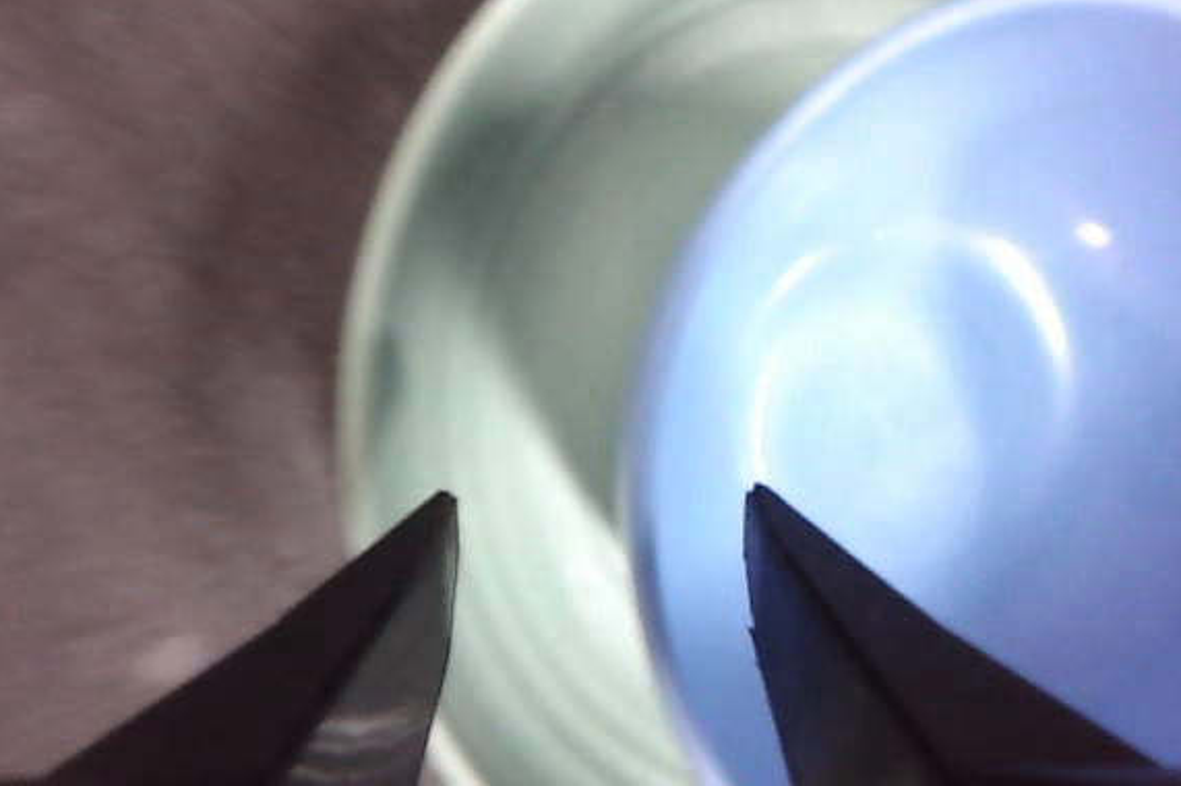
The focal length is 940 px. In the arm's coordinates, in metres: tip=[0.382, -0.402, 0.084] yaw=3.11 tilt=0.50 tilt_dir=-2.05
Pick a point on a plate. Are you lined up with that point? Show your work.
Plate: at (619, 73)
Where the gripper would land: (553, 481)
Offset right in the picture ≈ 0.010 m
Offset up in the picture ≈ 0.070 m
Picture right, in the arm's axes = (cos(yaw), sin(yaw)) = (cos(3.11), sin(3.11)) = (-1.000, 0.032)
Picture up, in the arm's axes = (-sin(yaw), cos(yaw)) = (-0.032, -1.000)
Move = offset right * picture right + offset up * picture up = 0.010 * (-1.000, 0.032) + 0.070 * (-0.032, -1.000) = (-0.012, -0.070) m
New position = tip + move = (0.382, -0.402) + (-0.012, -0.070) = (0.370, -0.472) m
Distance to move = sqrt((-0.012)^2 + (-0.070)^2) = 0.071 m
Lined up (within 0.02 m)? 0.071 >= 0.02, so no
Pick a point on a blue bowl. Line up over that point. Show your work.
Blue bowl: at (954, 319)
Where the gripper would land: (553, 481)
Offset right in the picture ≈ 0.076 m
Offset up in the picture ≈ 0.028 m
Picture right, in the arm's axes = (cos(yaw), sin(yaw)) = (cos(3.11), sin(3.11)) = (-1.000, 0.032)
Picture up, in the arm's axes = (-sin(yaw), cos(yaw)) = (-0.032, -1.000)
Move = offset right * picture right + offset up * picture up = 0.076 * (-1.000, 0.032) + 0.028 * (-0.032, -1.000) = (-0.077, -0.026) m
New position = tip + move = (0.382, -0.402) + (-0.077, -0.026) = (0.305, -0.428) m
Distance to move = sqrt((-0.077)^2 + (-0.026)^2) = 0.081 m
Lined up already (within 0.02 m)? 0.081 >= 0.02, so no
